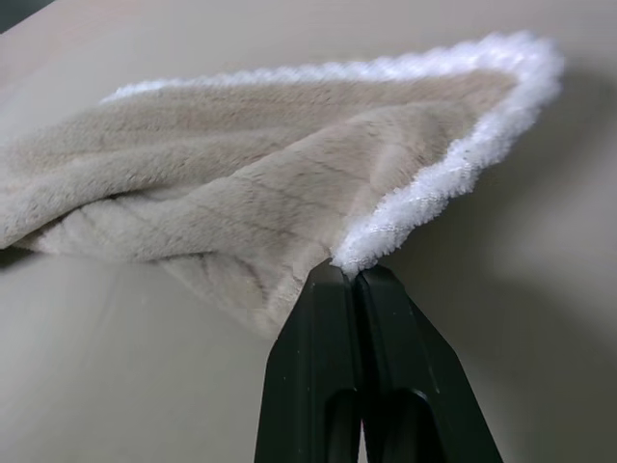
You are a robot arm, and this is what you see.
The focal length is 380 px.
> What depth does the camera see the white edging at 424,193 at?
8.2 cm.
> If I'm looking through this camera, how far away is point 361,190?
About 9.6 cm.
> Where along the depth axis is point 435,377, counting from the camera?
It's about 6.0 cm away.
